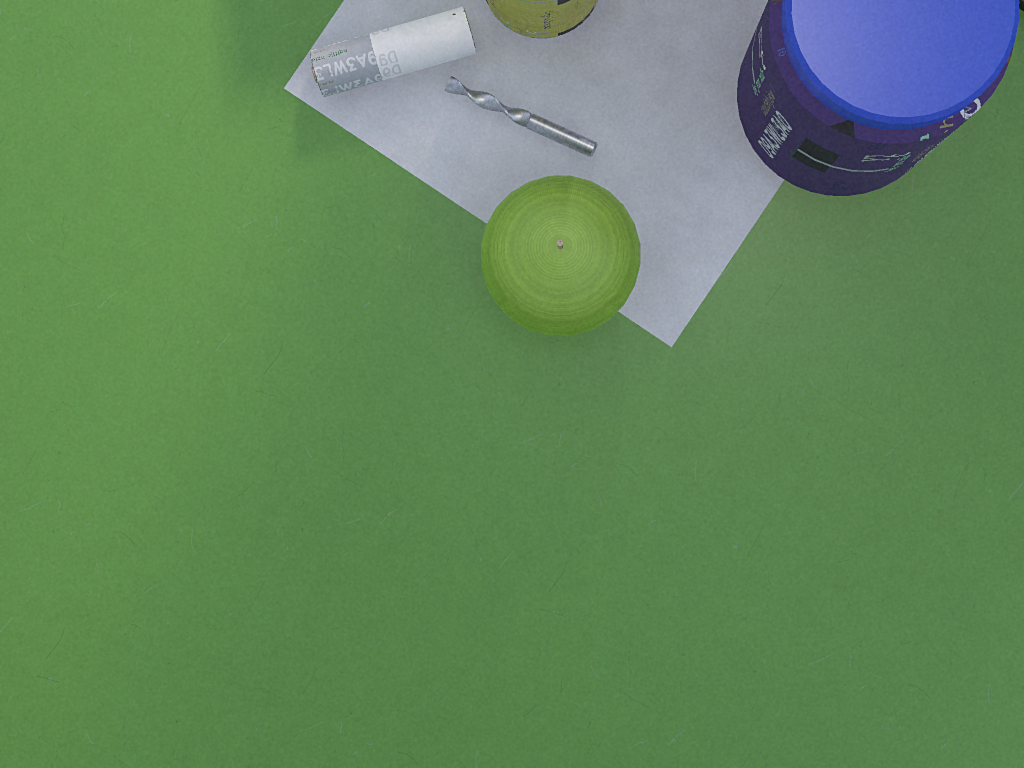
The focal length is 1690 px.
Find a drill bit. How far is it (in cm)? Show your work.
Position in the image: (526, 119)
Opposite edges: (447, 83), (594, 150)
Size in pixels = sqrt((594 - 447)^2 + (150 - 83)^2) = 162 px
Actual size ≈ 7.1 cm
Distance = focal length * actual size / size in pixels = 1690 * 7.1 / 162 = 74.1 cm
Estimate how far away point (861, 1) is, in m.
0.598
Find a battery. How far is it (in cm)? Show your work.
Position in the image: (392, 52)
Opposite edges: (313, 74), (470, 30)
Size in pixels = sqrt((470 - 313)^2 + (74 - 30)^2) = 163 px
Actual size ≈ 7.0 cm
Distance = focal length * actual size / size in pixels = 1690 * 7.0 / 163 = 72.6 cm
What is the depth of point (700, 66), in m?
0.744
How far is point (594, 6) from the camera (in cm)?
73.9
